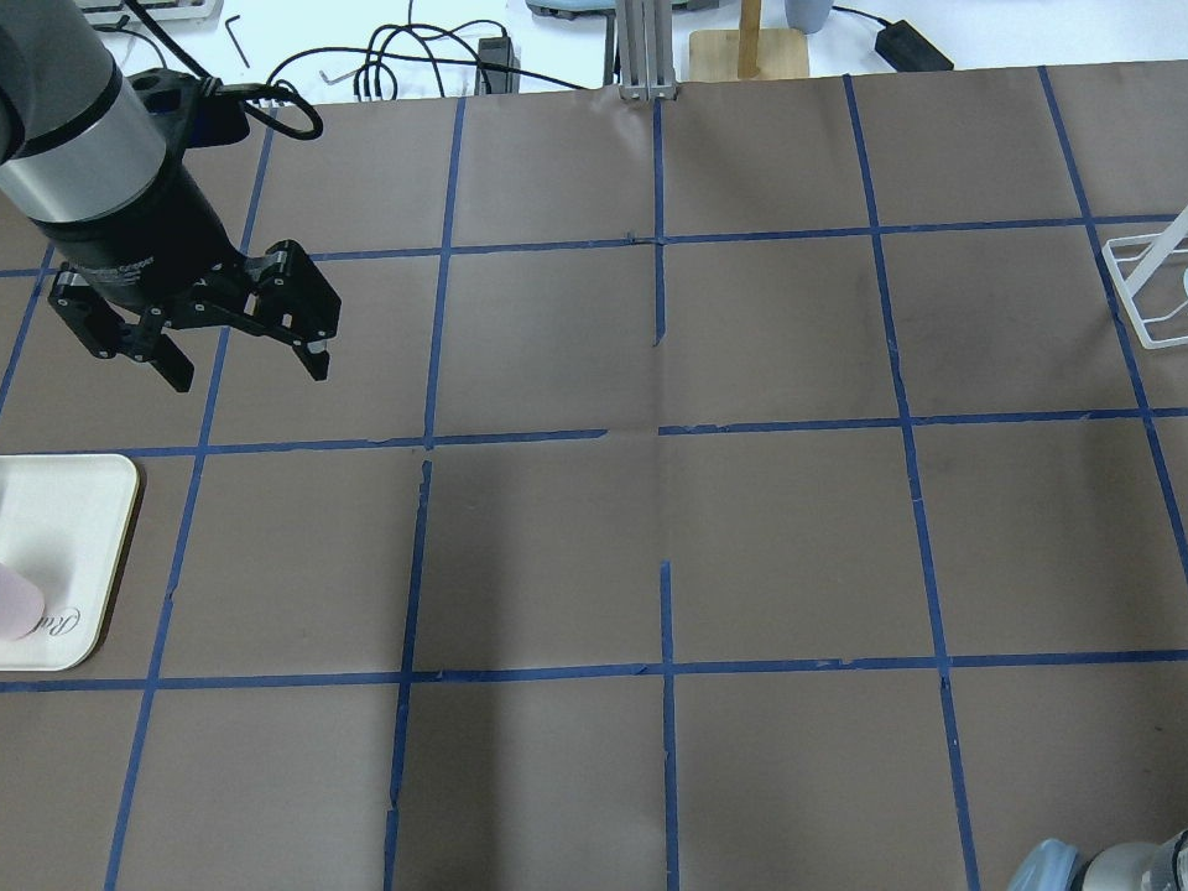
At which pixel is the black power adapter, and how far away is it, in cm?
(906, 50), 115.7 cm
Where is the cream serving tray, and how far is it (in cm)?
(67, 519), 87.4 cm
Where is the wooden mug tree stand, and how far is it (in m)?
(750, 51), 1.142 m
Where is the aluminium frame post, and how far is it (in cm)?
(644, 29), 97.2 cm
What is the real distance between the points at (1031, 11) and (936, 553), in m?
0.855
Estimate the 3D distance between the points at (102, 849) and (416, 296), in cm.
60.1
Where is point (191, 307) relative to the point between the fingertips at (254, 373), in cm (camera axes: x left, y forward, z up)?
-0.3, -8.6, 3.0
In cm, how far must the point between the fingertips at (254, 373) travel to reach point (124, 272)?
14.1
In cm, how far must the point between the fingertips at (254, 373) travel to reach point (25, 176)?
20.3
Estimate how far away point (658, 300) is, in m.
0.949
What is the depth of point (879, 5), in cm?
122.2
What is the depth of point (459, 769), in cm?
76.3
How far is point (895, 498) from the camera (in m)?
0.840
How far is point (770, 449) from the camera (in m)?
0.867
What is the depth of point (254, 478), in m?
0.886
